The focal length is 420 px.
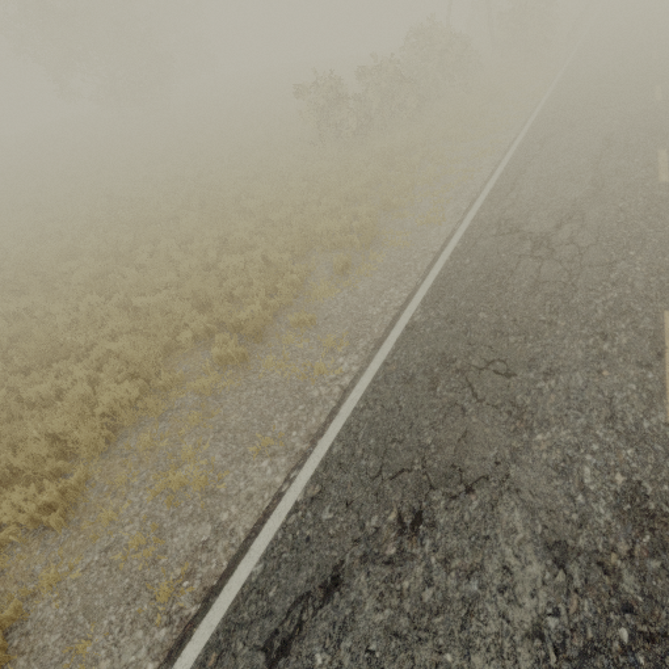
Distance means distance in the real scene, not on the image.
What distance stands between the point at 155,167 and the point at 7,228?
6.82 metres

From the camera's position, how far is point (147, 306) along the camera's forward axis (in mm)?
9388

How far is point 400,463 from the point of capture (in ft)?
17.0

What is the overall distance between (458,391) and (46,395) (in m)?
7.02

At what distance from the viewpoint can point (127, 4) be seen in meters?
30.1

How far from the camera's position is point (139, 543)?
5.00 meters

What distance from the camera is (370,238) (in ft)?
32.4

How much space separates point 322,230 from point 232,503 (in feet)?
22.8

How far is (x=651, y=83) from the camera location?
16.5 meters

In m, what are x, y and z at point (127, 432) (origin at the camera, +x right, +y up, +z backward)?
(-3.29, -1.55, -6.47)

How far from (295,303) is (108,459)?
4434 millimetres

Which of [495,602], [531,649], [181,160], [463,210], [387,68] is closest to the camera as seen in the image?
[531,649]

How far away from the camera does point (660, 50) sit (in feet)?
68.3

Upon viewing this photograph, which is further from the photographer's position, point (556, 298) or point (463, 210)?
point (463, 210)

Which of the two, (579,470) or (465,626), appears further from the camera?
(579,470)

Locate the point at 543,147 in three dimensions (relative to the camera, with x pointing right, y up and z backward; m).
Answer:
(6.26, 5.67, -13.08)

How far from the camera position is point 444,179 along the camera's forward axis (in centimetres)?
1290

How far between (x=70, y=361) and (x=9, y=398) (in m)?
1.24

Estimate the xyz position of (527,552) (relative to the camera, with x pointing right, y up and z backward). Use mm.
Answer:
(1821, -2073, -4225)

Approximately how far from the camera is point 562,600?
3896 mm

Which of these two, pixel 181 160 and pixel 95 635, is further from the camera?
pixel 181 160

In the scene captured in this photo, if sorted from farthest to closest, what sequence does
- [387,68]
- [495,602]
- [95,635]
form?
1. [387,68]
2. [95,635]
3. [495,602]

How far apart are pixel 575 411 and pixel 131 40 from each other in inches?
1343
